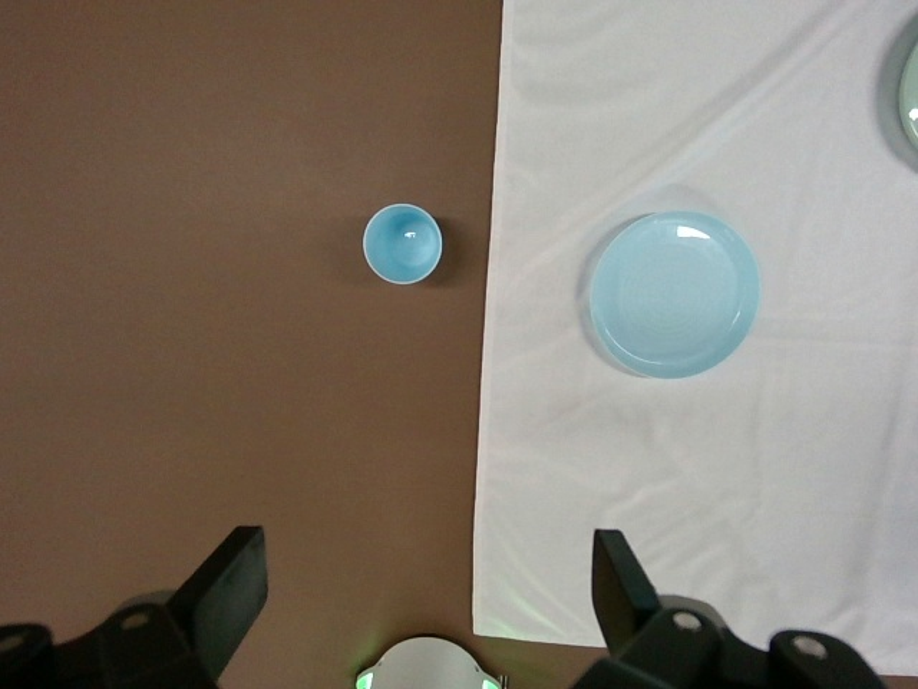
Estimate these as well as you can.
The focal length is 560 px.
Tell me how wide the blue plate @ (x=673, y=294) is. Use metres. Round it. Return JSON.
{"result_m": 0.19}
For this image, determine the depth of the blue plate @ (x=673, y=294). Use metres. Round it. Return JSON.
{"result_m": 0.61}
